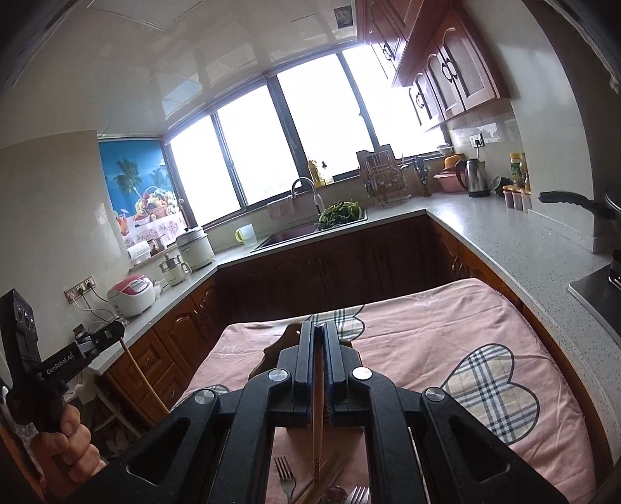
need distance pixel (420, 208) to the pink cloth at pixel (427, 333)
Reply in plain English.
=> The straight-line distance between pixel (420, 208) and the pink cloth at pixel (427, 333) is 0.98 m.
Depth to the pink cloth at pixel (427, 333), please. Reply in plain English.
=> The distance between the lens and the pink cloth at pixel (427, 333) is 0.45 m.
Between pixel (437, 87) and pixel (277, 163), which is further from where the shot was taken? Reply in plain English.
=> Between pixel (437, 87) and pixel (277, 163), the one that lies farther from the camera is pixel (277, 163).
How far away does pixel (495, 358) sit from the point where this was shot? Reply in plain English.
=> Seen from the camera, pixel (495, 358) lies at a depth of 0.31 m.
Tell me which of pixel (209, 125) and pixel (361, 227) sits nearer to the lens. Reply in plain English.
=> Between pixel (209, 125) and pixel (361, 227), the one that comes first in depth is pixel (361, 227).
